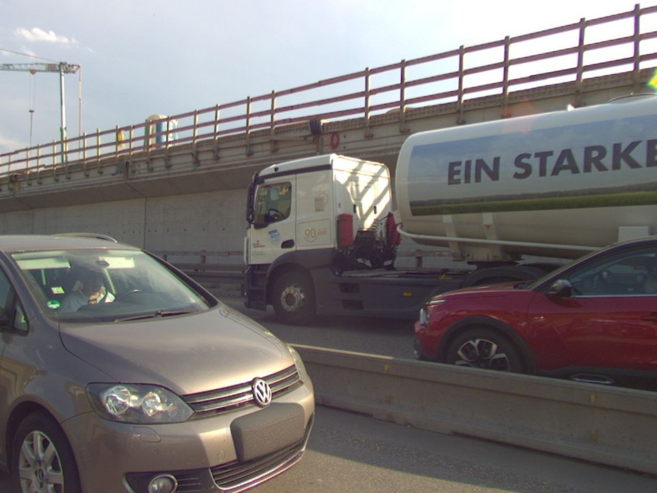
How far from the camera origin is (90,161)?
24.6 m

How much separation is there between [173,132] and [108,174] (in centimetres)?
455

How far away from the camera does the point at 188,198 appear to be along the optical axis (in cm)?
2275

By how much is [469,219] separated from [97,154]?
1998 centimetres

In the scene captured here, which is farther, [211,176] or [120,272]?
[211,176]

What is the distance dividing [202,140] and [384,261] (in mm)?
11606

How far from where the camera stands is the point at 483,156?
872 cm

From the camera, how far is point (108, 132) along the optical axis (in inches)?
936

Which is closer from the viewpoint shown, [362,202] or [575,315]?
[575,315]

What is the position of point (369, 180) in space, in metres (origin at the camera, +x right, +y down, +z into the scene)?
(0.70, -1.17, 10.53)

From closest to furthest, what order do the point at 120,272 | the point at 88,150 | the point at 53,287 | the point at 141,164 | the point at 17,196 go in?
the point at 120,272, the point at 53,287, the point at 141,164, the point at 88,150, the point at 17,196

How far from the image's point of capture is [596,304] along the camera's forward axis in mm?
5063

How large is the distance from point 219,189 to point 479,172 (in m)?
14.4

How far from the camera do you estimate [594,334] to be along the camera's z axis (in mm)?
5001

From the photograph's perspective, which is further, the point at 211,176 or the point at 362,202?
the point at 211,176

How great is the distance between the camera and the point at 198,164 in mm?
20810

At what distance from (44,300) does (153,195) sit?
1972 centimetres

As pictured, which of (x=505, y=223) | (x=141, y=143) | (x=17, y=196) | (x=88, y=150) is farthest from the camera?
(x=17, y=196)

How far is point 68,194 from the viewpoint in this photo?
26.1 metres

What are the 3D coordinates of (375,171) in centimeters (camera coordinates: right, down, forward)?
(84, -136, 1078)

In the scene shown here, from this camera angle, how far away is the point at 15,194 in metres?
28.7

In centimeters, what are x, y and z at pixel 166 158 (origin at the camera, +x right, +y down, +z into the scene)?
(-636, -335, 2169)

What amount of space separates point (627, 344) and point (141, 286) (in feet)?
12.8
